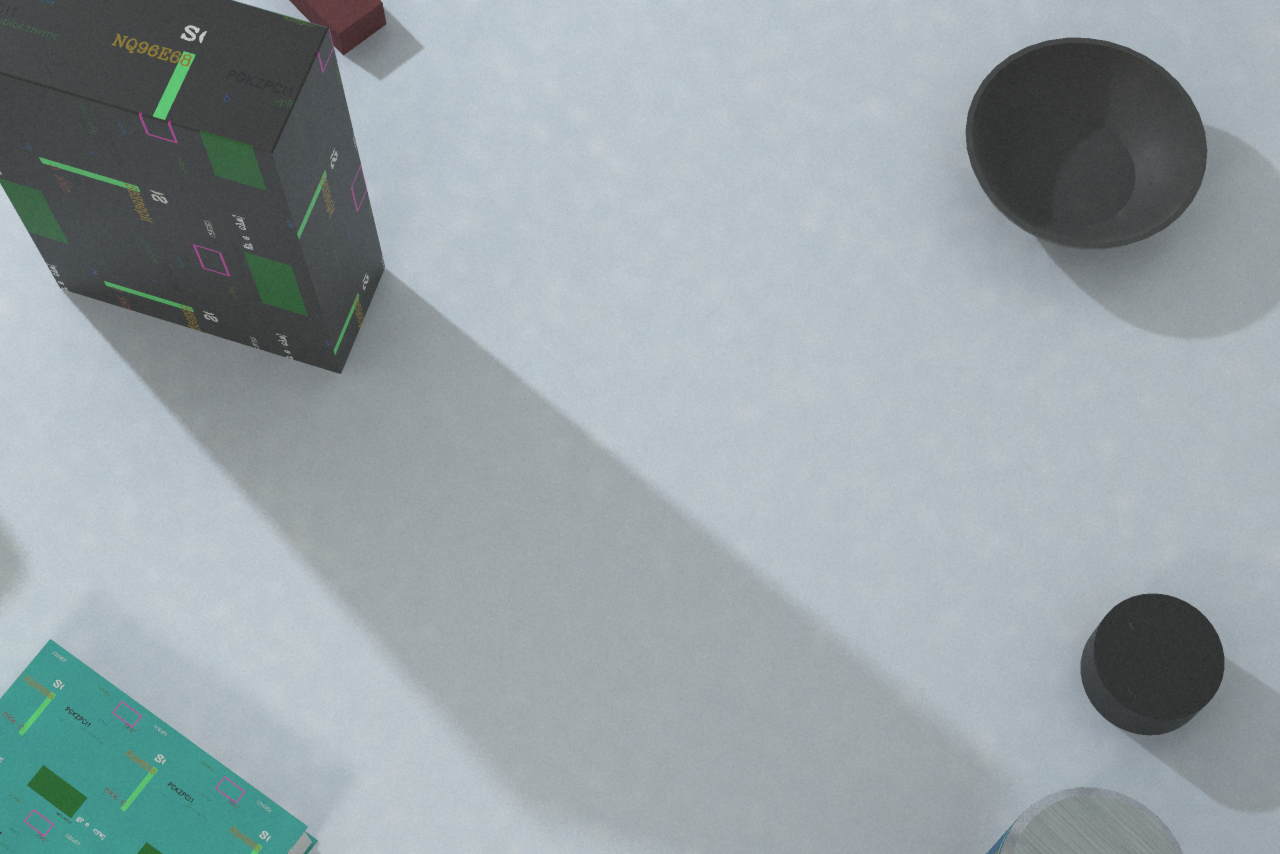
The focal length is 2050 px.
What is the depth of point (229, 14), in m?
0.805
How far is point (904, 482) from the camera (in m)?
0.959
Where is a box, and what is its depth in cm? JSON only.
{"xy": [191, 167], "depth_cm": 81.7}
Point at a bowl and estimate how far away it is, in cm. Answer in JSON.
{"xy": [1086, 143], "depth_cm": 102.4}
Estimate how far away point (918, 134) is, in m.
1.029
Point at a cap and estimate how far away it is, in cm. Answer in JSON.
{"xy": [1152, 664], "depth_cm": 89.7}
